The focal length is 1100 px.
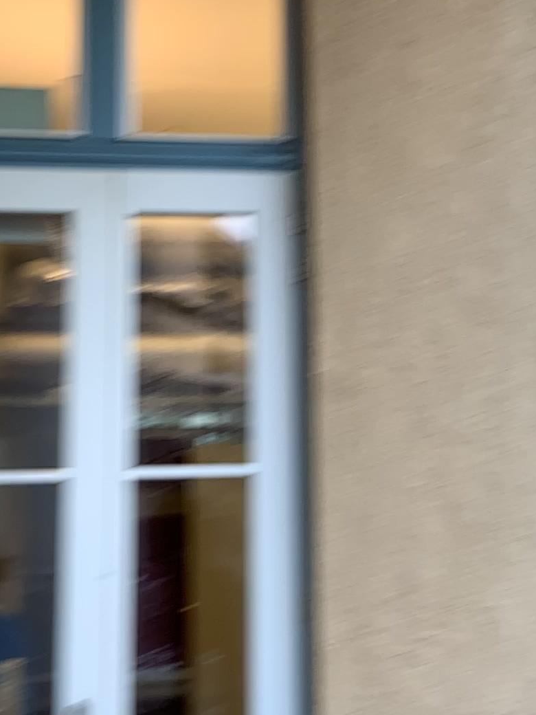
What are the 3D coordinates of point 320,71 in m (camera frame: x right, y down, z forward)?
(0.16, -0.85, 3.22)

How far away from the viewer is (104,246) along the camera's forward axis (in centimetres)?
324

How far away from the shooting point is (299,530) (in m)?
3.22

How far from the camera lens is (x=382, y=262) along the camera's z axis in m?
3.12

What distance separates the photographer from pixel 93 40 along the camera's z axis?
3.45 m

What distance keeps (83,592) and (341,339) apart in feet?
3.34

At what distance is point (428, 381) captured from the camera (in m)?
3.09

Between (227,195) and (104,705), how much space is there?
150 centimetres

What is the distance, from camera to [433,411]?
3.08 metres

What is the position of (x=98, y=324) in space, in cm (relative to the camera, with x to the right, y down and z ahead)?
(-49, -10, 322)

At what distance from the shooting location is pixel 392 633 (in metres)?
3.02

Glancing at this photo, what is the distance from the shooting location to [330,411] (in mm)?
3133

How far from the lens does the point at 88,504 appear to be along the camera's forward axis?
3.18 m

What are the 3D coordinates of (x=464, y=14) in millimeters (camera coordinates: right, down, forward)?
(585, -1020, 3203)
